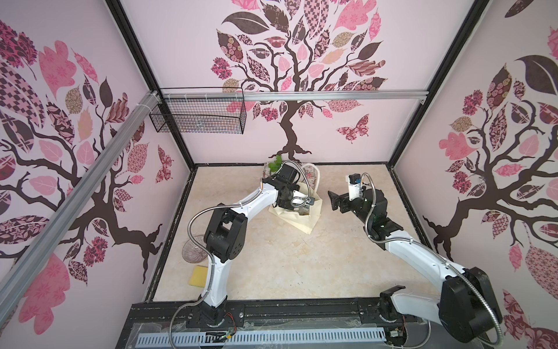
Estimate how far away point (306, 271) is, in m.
0.854
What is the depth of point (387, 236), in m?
0.590
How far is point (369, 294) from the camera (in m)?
0.801
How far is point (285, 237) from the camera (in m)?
0.948
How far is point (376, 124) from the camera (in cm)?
111.3
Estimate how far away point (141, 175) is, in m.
0.840
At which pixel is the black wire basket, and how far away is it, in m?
(209, 110), 1.084 m
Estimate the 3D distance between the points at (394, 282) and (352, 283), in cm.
16.5
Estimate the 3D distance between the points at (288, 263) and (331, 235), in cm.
23.6
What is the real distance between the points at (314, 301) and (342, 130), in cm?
82.8
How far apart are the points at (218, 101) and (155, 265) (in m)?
0.771
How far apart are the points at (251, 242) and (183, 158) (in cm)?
63.0
